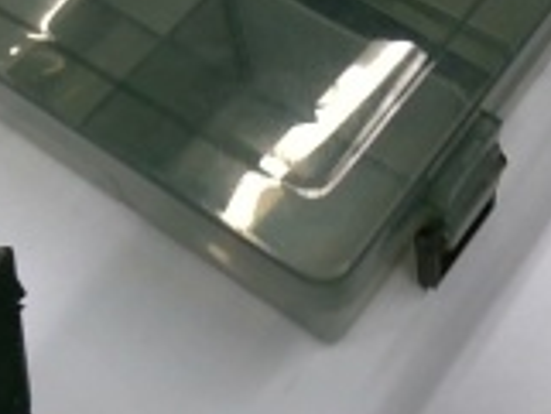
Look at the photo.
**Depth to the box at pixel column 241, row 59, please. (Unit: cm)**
16 centimeters

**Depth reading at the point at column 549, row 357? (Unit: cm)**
16 centimeters

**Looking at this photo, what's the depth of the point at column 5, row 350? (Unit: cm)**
9 centimeters

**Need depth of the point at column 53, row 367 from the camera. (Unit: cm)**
18 centimeters

